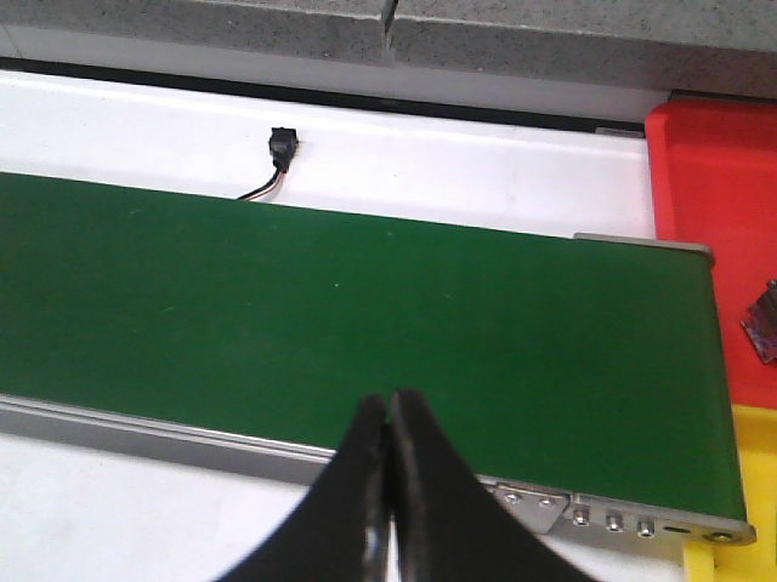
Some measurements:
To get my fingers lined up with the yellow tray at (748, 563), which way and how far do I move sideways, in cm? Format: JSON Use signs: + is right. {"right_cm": 18.6}
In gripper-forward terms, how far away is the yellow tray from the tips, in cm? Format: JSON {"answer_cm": 14.6}
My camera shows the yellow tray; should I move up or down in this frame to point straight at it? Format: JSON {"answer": "down"}
